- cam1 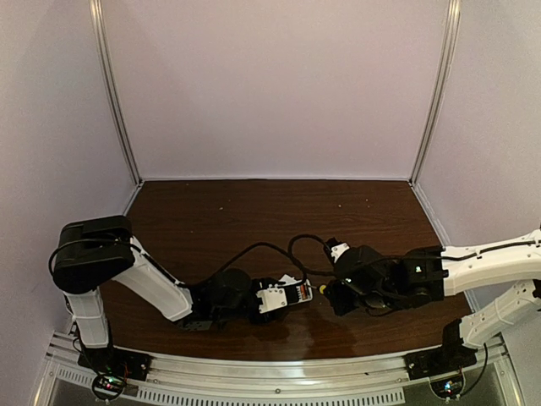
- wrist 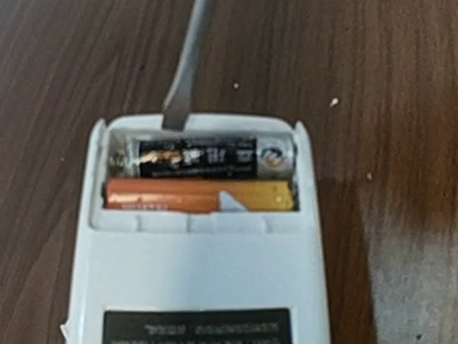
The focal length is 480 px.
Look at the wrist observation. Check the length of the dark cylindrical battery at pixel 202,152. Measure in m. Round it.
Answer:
From one end to the other, the dark cylindrical battery at pixel 202,152 is roughly 0.05 metres.
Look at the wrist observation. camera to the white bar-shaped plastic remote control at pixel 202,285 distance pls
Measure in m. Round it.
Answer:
The range from the camera to the white bar-shaped plastic remote control at pixel 202,285 is 0.09 metres.
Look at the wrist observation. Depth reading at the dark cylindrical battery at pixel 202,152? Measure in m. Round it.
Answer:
The dark cylindrical battery at pixel 202,152 has a depth from the camera of 0.12 metres.
